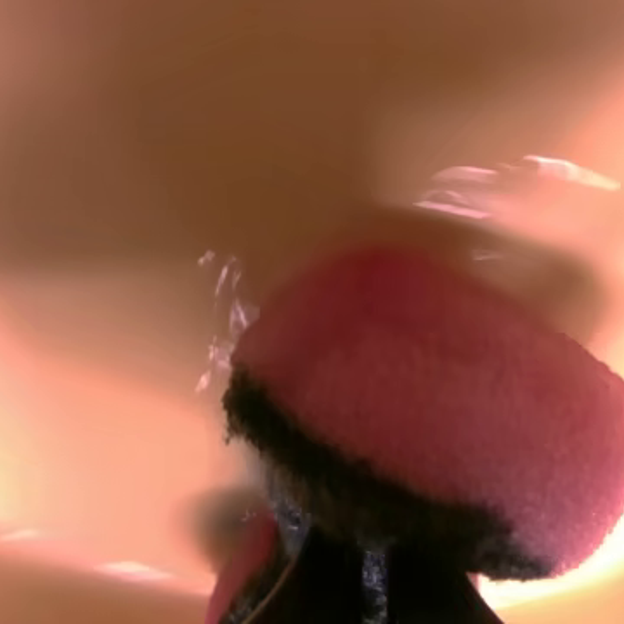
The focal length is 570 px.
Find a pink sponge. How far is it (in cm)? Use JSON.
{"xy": [411, 371], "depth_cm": 6.7}
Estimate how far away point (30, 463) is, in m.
0.097
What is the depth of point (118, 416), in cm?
9.0
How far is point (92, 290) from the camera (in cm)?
7.6
